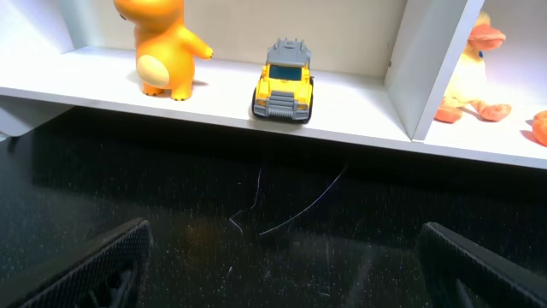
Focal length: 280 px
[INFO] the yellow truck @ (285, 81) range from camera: 11 inches.
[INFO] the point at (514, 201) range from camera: 14 inches.
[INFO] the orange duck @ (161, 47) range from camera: 12 inches.
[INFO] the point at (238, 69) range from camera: 17 inches.
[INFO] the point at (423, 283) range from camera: 10 inches.
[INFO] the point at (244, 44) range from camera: 18 inches.
